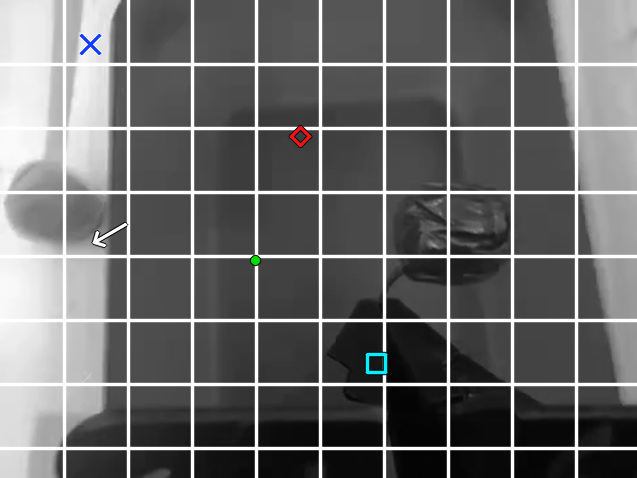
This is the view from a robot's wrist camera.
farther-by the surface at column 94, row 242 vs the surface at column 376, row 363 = 10.4 centimeters
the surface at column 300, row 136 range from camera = 17.6 centimeters
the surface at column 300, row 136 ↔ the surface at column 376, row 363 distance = 12.3 centimeters
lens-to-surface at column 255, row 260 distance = 17.0 centimeters
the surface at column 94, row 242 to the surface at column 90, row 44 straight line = 8.6 centimeters
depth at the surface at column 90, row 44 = 18.9 centimeters
